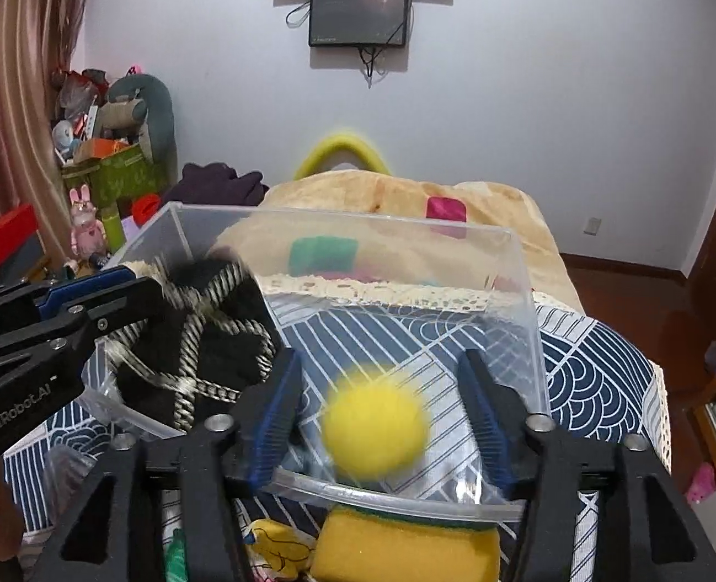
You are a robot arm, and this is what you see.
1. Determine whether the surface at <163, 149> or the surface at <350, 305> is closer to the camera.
surface at <350, 305>
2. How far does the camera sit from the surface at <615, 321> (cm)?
124.4
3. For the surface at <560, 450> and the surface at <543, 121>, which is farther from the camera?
surface at <543, 121>
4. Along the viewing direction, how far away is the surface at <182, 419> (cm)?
12.9
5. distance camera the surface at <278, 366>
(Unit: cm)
10.8
